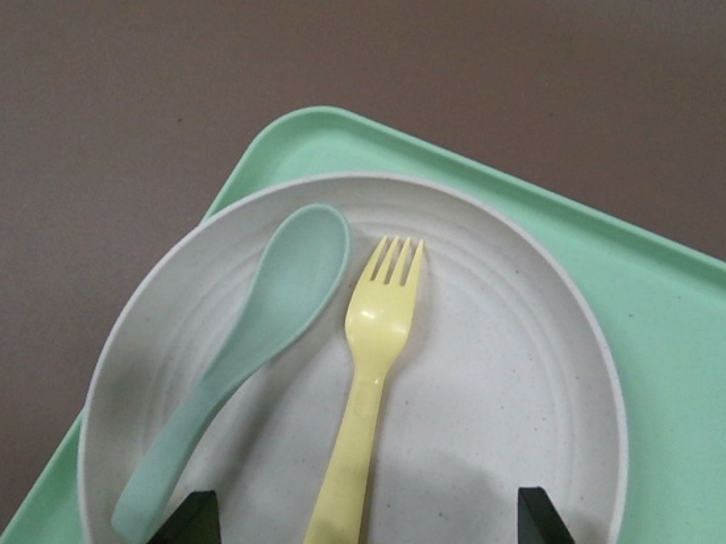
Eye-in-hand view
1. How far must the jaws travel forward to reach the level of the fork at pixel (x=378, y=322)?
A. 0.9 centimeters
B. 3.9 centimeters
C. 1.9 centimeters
B
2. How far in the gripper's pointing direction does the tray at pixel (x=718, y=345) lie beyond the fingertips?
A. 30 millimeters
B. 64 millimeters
A
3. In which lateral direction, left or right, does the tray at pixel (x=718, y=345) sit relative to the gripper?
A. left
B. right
B
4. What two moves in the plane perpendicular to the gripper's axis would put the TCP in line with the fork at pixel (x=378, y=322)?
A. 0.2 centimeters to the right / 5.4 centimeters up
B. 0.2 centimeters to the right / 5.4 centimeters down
A
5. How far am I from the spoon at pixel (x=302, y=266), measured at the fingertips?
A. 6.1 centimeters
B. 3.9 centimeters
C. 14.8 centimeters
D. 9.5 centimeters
D
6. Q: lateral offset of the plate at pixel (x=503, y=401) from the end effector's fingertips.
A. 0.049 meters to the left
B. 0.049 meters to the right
B
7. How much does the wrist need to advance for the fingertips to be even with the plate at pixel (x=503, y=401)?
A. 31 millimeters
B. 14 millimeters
A
